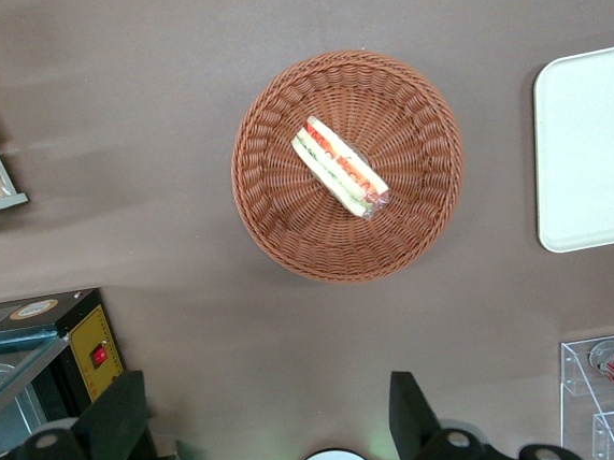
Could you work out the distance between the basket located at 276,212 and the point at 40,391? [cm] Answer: They're about 38.0 cm apart.
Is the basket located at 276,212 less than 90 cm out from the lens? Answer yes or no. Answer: Yes
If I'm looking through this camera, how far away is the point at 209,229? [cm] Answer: Around 60.7 cm.
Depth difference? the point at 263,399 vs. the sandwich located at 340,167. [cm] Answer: 19.1 cm, approximately.
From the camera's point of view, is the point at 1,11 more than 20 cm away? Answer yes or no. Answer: Yes
